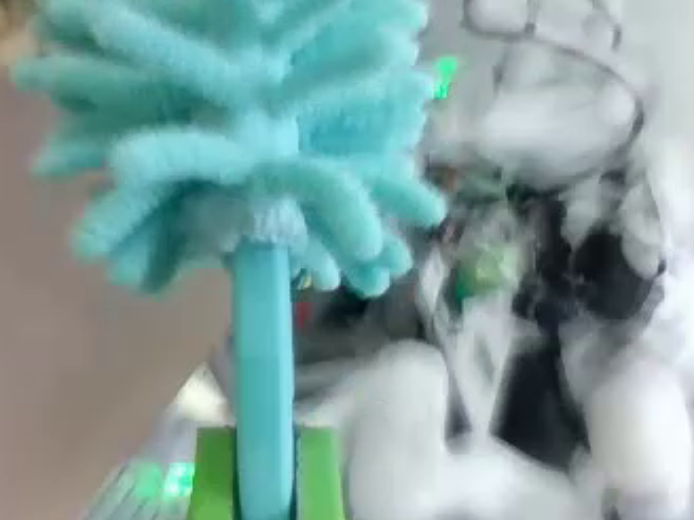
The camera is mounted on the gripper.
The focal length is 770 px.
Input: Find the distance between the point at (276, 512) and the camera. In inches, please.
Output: The point at (276, 512) sits 4.8 in from the camera.
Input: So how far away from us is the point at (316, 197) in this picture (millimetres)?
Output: In camera coordinates, the point at (316, 197) has a depth of 124 mm.
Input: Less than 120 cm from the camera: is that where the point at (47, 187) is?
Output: Yes
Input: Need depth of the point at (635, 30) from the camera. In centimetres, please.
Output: Relative to the camera, the point at (635, 30) sits at a depth of 303.7 cm.
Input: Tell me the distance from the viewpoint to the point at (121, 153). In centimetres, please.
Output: The camera sees the point at (121, 153) at a depth of 11.1 cm.
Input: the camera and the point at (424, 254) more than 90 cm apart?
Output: Yes
